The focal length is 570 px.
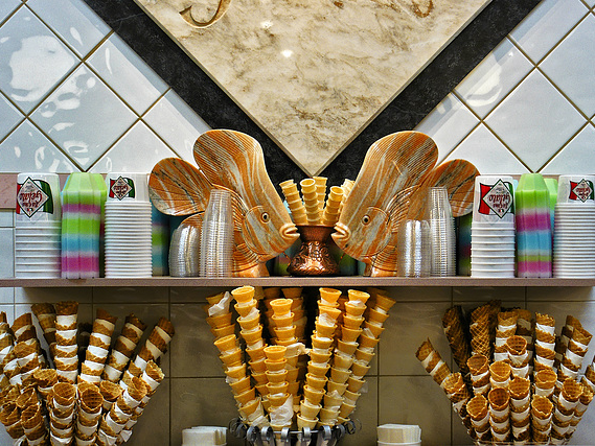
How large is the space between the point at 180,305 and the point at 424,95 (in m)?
0.90

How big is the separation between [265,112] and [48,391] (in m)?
0.89

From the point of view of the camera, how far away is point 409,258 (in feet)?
4.45

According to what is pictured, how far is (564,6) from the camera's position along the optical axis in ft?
5.29

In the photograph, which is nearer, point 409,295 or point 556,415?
point 556,415

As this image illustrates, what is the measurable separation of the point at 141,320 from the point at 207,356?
21cm

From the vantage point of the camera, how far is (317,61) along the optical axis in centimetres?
159

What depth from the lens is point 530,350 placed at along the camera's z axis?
1.45 m

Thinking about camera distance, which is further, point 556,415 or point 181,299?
point 181,299

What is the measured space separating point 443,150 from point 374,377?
0.67m

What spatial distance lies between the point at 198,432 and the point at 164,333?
0.26 metres

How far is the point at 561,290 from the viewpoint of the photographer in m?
1.60

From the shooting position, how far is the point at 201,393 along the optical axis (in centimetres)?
157

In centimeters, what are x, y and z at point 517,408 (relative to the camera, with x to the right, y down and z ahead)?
(49, 41, 126)

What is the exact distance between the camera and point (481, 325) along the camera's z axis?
142 cm

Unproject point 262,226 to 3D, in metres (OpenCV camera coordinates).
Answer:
(-0.09, 0.01, 1.41)

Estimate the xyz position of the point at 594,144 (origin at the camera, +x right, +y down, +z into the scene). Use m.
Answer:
(0.85, -0.22, 1.61)

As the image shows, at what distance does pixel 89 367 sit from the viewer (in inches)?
54.4

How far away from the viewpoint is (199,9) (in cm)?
158

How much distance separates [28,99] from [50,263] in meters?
0.52
